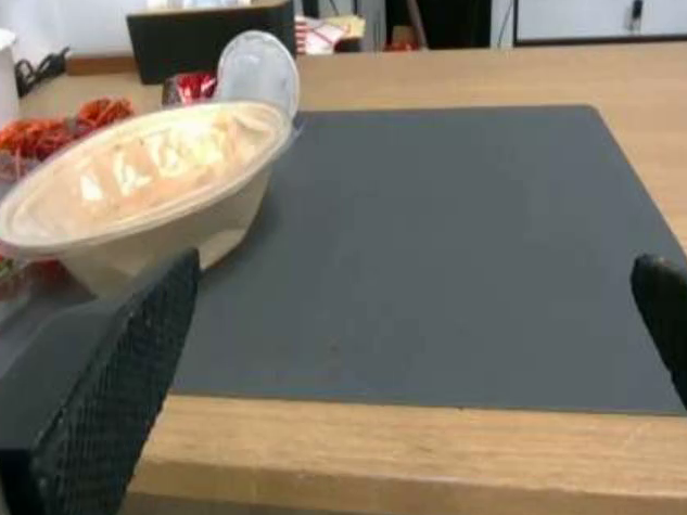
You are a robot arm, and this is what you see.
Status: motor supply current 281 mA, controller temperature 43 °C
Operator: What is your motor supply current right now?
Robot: 281 mA
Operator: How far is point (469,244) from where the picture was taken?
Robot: 37 cm
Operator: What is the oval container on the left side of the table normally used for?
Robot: Holding food
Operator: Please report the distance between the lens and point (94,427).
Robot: 8 cm
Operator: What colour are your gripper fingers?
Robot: Your gripper fingers are black.
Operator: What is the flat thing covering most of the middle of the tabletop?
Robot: A dark grey mat
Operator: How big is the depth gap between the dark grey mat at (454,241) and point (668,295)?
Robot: 27 cm
